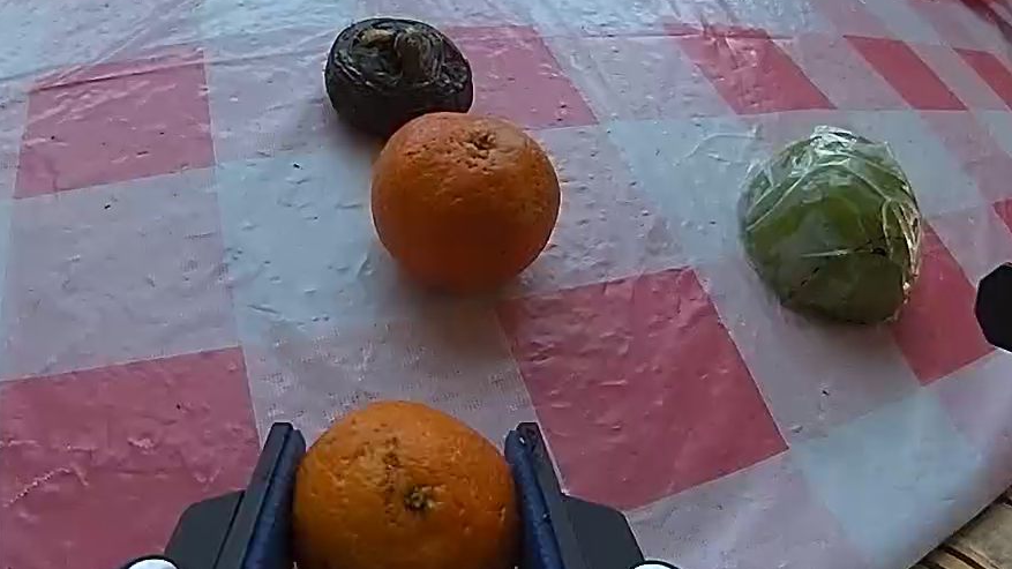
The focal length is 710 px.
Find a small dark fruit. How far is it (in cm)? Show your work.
Location: (388, 69)
Edge pixels: (327, 94), (459, 51)
Size in the image = √((459 - 327)² + (94 - 51)²) = 139 px
Actual size ≈ 3.9 cm
Distance from the camera = focal length × actual size / size in the image = 710 × 3.9 / 139 = 19.9 cm
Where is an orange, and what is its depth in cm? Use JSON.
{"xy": [406, 517], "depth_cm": 9.3}
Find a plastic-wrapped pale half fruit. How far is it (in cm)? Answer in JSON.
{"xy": [830, 216], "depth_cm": 16.0}
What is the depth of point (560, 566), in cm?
8.3
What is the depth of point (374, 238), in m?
0.171
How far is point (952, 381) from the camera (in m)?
0.159
